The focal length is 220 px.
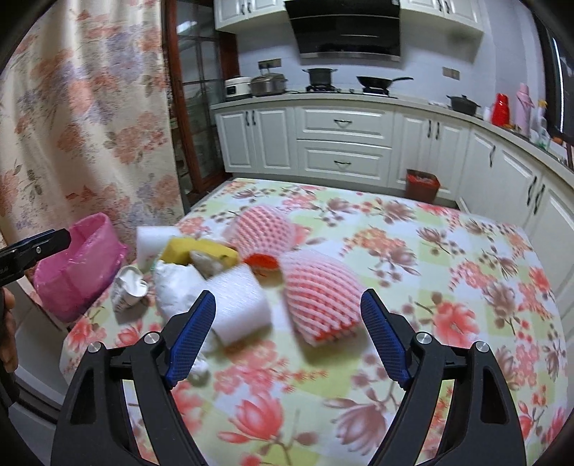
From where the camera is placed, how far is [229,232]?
32.6 centimetres

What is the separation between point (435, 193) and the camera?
123.6 centimetres

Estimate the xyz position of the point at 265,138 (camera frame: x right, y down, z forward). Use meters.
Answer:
(-0.192, -0.825, 1.715)

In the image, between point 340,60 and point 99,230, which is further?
point 340,60

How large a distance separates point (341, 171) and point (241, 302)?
5.311ft

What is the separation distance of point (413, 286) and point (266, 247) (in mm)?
206

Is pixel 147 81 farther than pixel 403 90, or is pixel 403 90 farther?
pixel 403 90

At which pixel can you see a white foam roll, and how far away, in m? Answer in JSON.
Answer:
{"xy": [237, 300], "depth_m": 0.211}

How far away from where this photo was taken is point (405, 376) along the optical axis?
0.187 ft

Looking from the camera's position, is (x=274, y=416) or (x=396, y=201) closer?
(x=274, y=416)

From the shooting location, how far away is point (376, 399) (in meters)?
0.158

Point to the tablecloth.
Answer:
[484,287]

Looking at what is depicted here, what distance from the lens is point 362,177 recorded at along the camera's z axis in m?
1.611

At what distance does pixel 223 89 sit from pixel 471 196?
97.18 inches

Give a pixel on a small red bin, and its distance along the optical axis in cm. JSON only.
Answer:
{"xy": [420, 185], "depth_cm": 125.5}

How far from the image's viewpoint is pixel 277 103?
1490 mm

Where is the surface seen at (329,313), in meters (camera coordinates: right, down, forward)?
(0.038, 0.070, 0.193)

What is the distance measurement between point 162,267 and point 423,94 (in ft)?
7.247

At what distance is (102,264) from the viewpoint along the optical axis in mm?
293

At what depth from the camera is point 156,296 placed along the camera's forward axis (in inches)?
8.61
